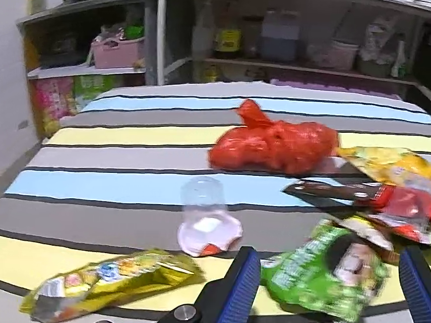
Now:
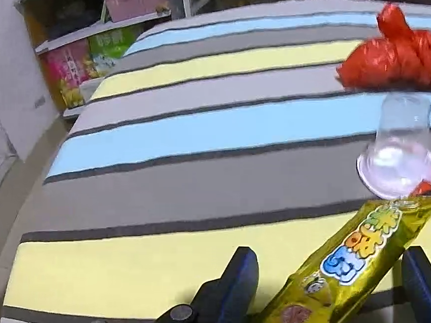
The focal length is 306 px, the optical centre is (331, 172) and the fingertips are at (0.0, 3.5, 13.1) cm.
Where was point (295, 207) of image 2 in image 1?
[126, 247]
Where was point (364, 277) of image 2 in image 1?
[116, 285]
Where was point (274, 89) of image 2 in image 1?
[161, 162]
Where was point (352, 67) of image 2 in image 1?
[216, 150]
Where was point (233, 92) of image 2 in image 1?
[133, 160]
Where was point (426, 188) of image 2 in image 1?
[214, 251]
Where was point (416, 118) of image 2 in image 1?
[204, 197]
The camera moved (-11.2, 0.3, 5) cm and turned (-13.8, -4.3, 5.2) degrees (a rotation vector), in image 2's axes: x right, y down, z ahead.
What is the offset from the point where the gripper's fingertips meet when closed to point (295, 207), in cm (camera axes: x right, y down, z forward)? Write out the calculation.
Match in image 1: (126, 247)
Lens distortion: too large to triangulate
Estimated depth ≈ 15.5 cm
Right of the camera = (x − centre x) × depth / focal length = (295 − 331) × 15.5 / 306 = -1.8 cm
Down from the camera = (y − centre y) × depth / focal length = (207 − 172) × 15.5 / 306 = 1.8 cm
From the fingertips = (right, down, depth) − fingertips = (-1.8, 1.8, 15.5) − (0.0, 3.5, 13.1) = (-1.8, -1.7, 2.4) cm
Between the fingers? no
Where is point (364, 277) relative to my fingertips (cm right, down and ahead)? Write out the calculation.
Match in image 1: (116, 285)
Lens distortion: too large to triangulate
Estimated depth ≈ 10.6 cm
Right of the camera ≈ 1.2 cm
Down from the camera ≈ 3.8 cm
From the fingertips = (right, down, depth) − fingertips = (1.2, 3.8, 10.6) − (0.0, 3.5, 13.1) = (1.2, 0.3, -2.5) cm
Between the fingers? yes
